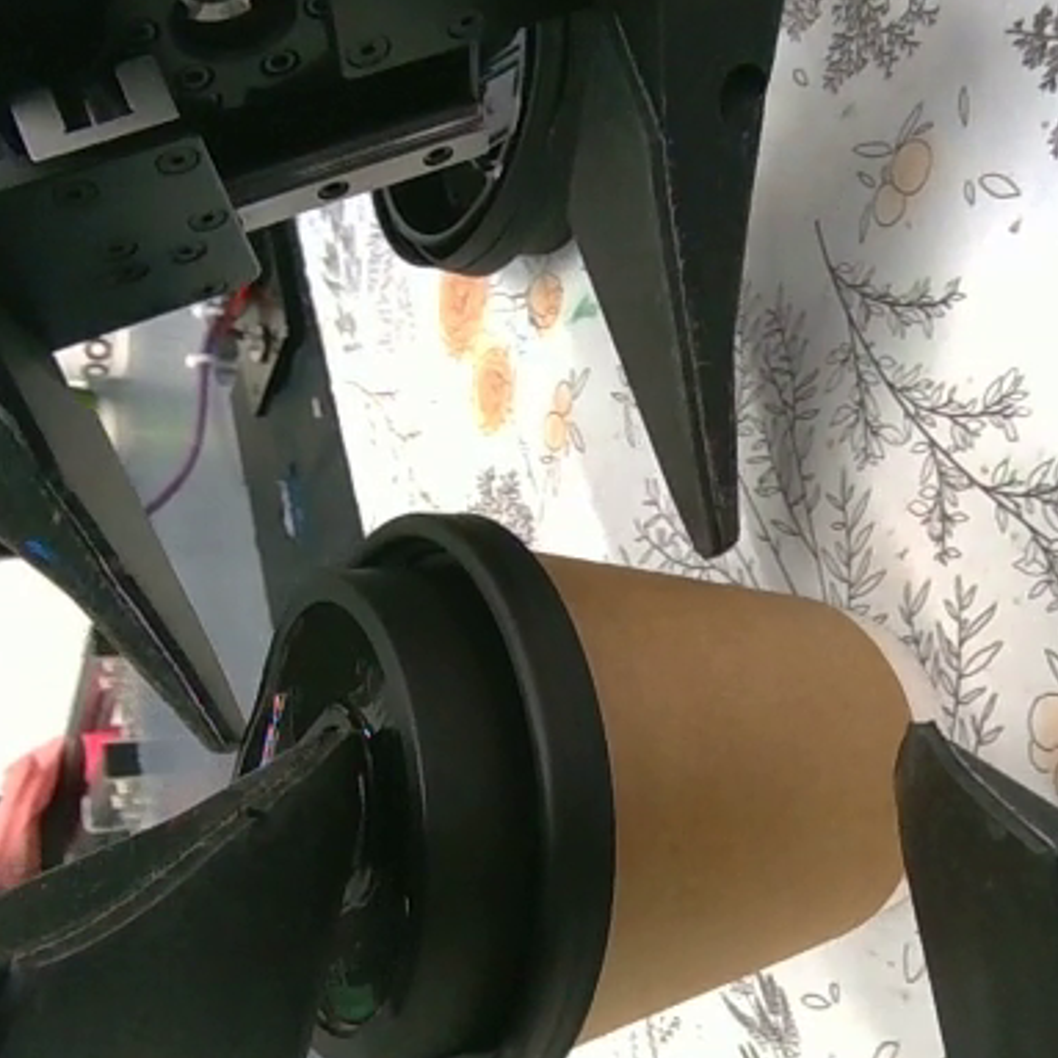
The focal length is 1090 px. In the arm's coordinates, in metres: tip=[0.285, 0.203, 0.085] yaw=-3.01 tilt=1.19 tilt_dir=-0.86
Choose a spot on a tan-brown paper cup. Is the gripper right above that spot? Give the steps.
Tan-brown paper cup: at (722, 774)
Spot straight below the gripper: (629, 759)
Offset right in the picture ≈ 0.003 m
Offset up in the picture ≈ -0.003 m
Picture right, in the arm's axes = (cos(yaw), sin(yaw)) = (cos(-3.01), sin(-3.01)) = (-0.991, -0.131)
Picture up, in the arm's axes = (-sin(yaw), cos(yaw)) = (0.131, -0.991)
Move = offset right * picture right + offset up * picture up = 0.003 * (-0.991, -0.131) + (-0.003) * (0.131, -0.991) = (-0.003, 0.003) m
New position = tip + move = (0.285, 0.203) + (-0.003, 0.003) = (0.282, 0.206) m
Distance to move = sqrt((-0.003)^2 + 0.003^2) = 0.004 m
Lined up (within 0.02 m)? 0.004 < 0.02, so yes
